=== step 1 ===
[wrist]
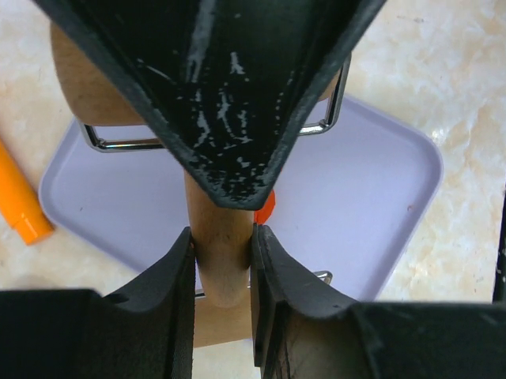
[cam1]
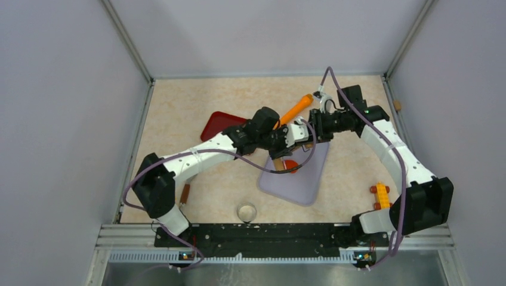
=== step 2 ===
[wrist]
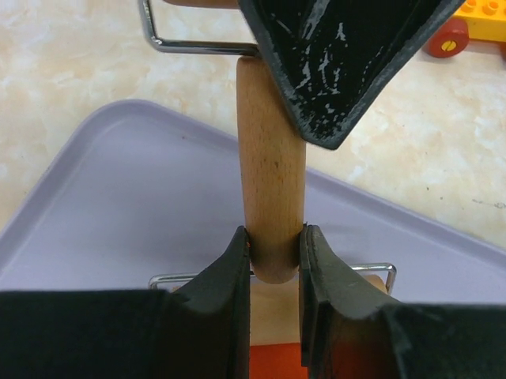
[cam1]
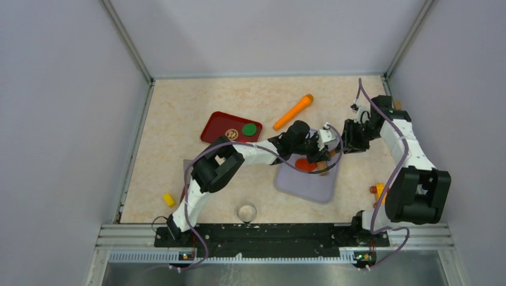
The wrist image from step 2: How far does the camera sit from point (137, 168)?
That's 0.222 m.

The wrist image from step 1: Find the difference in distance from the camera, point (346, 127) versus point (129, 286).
Roughly 0.220 m farther from the camera.

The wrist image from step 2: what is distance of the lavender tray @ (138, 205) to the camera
It's roughly 0.213 m from the lens.

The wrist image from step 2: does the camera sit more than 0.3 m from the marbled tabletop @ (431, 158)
no

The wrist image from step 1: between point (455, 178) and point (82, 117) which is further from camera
Point (455, 178) is further.

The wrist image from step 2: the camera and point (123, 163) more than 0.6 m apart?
no

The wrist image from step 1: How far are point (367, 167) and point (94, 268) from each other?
That's roughly 0.262 m.

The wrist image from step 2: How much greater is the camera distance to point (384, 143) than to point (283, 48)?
Around 0.142 m, I think.

